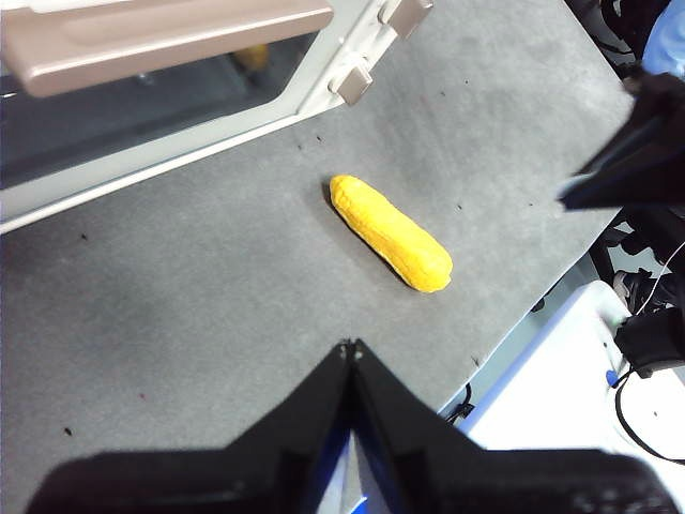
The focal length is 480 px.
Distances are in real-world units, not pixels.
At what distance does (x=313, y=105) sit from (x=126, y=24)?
0.775ft

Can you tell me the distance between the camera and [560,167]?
24.34 inches

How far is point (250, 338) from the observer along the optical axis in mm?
346

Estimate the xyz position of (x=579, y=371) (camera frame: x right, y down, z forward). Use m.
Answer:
(0.235, 0.117, 0.502)

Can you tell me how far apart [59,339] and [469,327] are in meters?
0.325

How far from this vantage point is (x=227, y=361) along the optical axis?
1.092 feet

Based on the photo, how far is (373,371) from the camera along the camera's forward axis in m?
0.108

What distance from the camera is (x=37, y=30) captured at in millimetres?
149

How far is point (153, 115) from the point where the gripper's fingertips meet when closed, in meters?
0.209

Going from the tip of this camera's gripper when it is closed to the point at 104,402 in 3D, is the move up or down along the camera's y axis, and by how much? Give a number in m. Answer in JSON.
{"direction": "down", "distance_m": 0.056}

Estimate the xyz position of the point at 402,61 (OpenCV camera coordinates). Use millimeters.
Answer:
(58, -218, 541)

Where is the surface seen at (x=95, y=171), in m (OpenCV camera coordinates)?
(-0.146, -0.049, 0.280)

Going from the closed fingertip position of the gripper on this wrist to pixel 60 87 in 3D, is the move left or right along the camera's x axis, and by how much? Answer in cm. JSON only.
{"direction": "left", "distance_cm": 8.9}

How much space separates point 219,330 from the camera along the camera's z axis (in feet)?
1.109

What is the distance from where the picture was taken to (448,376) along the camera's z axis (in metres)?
0.418

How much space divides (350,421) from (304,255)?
0.932ft

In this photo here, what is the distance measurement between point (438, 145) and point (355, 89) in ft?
0.556

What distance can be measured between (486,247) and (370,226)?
158mm

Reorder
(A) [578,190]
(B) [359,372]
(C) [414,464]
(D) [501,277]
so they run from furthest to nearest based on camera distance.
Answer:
(D) [501,277]
(A) [578,190]
(B) [359,372]
(C) [414,464]

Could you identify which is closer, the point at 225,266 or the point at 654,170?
the point at 654,170

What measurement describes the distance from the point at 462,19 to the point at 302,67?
1.296ft

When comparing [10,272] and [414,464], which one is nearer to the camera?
[414,464]

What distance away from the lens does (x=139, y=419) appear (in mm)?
296

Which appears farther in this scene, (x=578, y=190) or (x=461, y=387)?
(x=461, y=387)

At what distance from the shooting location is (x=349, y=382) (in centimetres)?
10.8

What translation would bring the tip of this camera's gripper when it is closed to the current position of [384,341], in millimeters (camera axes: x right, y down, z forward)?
(27, 39, 277)

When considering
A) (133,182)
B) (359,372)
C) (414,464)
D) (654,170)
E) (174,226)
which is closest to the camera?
(414,464)
